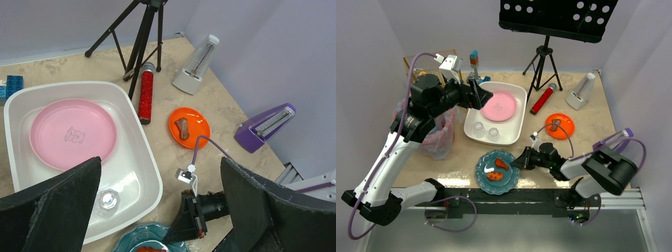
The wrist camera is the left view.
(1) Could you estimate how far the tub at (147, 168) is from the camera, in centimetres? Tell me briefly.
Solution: Maybe 51.6 cm.
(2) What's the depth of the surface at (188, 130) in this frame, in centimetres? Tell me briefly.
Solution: 67.8 cm or so.
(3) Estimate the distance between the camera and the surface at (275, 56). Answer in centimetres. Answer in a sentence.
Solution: I'd say 69.8 cm.
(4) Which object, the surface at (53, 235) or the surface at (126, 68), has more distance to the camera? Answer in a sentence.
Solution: The more distant is the surface at (126, 68).
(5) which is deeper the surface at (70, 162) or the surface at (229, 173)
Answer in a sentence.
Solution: The surface at (70, 162) is deeper.
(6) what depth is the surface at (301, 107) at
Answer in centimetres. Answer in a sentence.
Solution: The surface at (301, 107) sits about 69.6 cm away.
